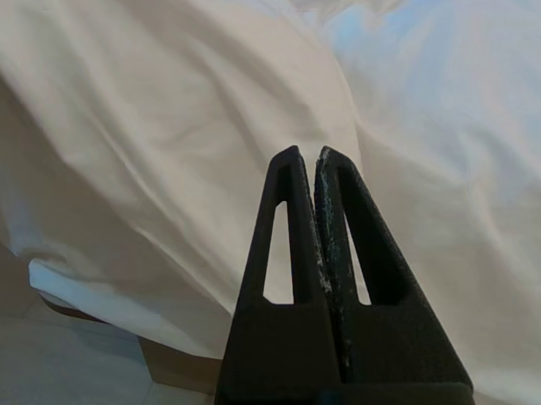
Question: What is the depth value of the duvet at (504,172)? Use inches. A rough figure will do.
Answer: 11

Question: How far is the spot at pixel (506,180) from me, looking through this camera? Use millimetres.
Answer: 270

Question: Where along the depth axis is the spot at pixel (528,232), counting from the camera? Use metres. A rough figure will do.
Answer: 0.27

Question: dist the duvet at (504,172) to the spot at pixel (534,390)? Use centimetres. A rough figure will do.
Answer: 12

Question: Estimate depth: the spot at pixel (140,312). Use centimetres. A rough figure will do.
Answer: 52

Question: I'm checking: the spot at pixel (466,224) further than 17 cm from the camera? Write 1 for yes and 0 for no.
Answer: 1

